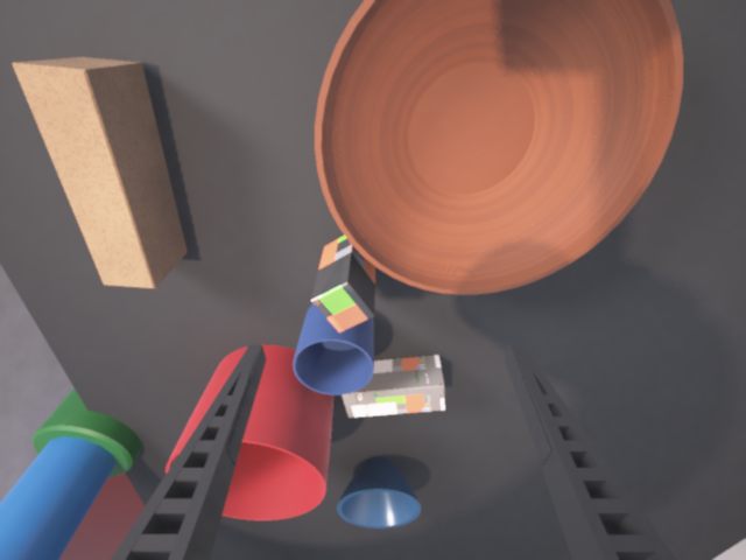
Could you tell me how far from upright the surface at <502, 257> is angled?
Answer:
around 43°
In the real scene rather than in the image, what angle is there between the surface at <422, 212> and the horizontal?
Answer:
around 29°
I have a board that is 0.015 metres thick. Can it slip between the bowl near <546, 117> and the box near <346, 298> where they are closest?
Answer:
no
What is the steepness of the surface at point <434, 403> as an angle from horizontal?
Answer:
around 0°
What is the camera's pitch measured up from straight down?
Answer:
around 34°
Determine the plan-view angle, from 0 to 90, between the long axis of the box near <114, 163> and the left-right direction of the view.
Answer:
around 85°
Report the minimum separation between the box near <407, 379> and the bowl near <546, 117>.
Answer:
around 0.092 metres
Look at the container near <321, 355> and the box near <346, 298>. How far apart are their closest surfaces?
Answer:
around 0.018 metres
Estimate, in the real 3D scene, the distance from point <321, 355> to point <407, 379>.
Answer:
around 0.069 metres
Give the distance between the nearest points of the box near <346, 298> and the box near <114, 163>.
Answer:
around 0.092 metres
